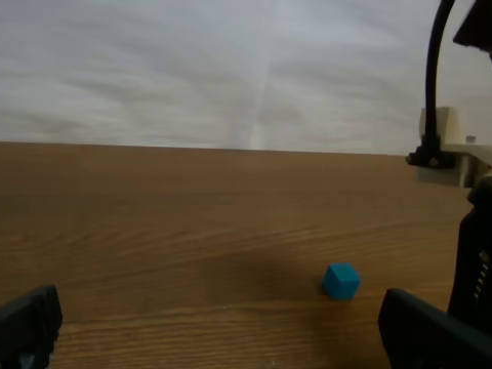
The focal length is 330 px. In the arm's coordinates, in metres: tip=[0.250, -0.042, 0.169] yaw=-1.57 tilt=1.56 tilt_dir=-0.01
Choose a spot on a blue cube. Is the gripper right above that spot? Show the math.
Blue cube: at (342, 278)
Spot straight below the gripper: below the picture
Error right in the picture ≈ 0.145 m
Error up in the picture ≈ 0.207 m
Picture right, in the arm's axes = (cos(yaw), sin(yaw)) = (cos(-1.57), sin(-1.57)) = (0.001, -1.000)
Picture up, in the arm's axes = (-sin(yaw), cos(yaw)) = (1.000, 0.001)
Move = error right · picture right + error up · picture up = 0.145 · (0.001, -1.000) + 0.207 · (1.000, 0.001) = (0.207, -0.145) m
New position = tip + move = (0.250, -0.042) + (0.207, -0.145) = (0.457, -0.187) m
Distance to move = √(0.207² + (-0.145)²) = 0.253 m
Lined up (within 0.02 m)? 0.253 ≥ 0.02, so no
